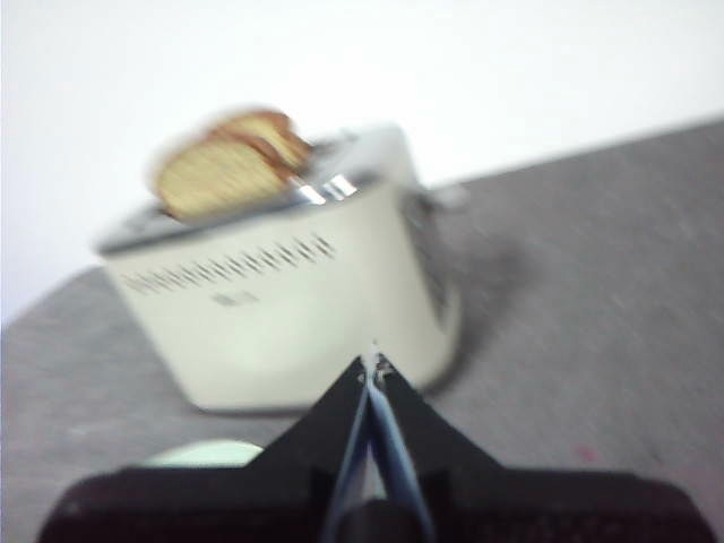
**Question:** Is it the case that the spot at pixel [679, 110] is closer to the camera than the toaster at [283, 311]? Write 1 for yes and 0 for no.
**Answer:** 0

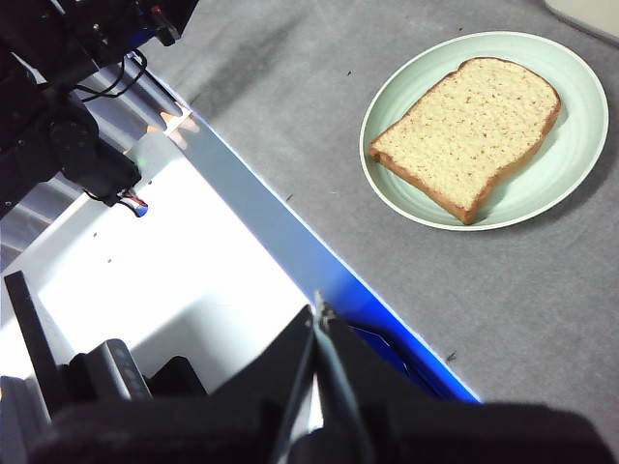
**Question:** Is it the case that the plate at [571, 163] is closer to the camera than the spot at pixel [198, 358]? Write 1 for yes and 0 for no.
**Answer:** 1

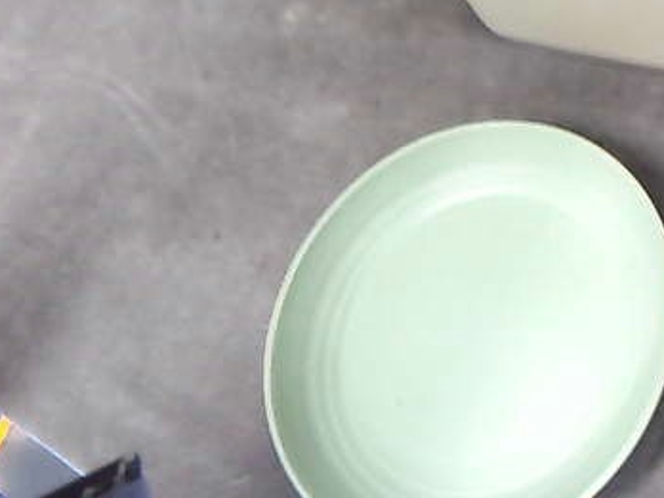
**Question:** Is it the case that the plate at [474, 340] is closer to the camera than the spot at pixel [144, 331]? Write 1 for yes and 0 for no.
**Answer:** 1

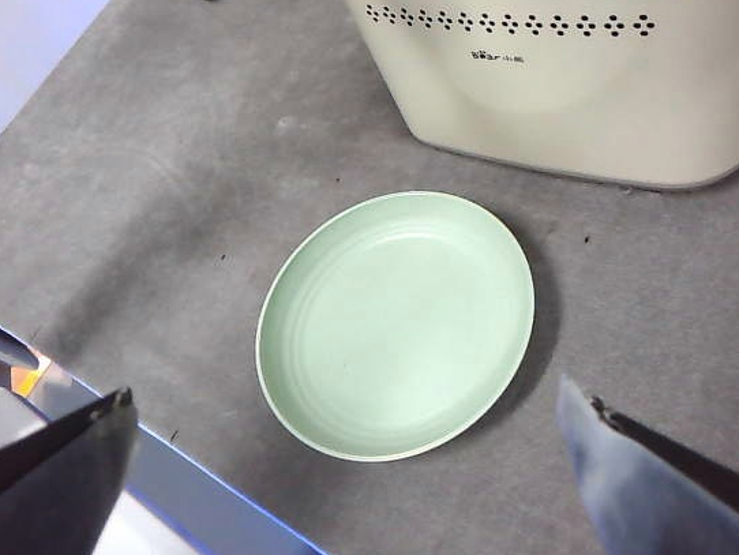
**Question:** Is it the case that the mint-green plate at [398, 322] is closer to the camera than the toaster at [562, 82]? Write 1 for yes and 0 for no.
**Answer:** 0

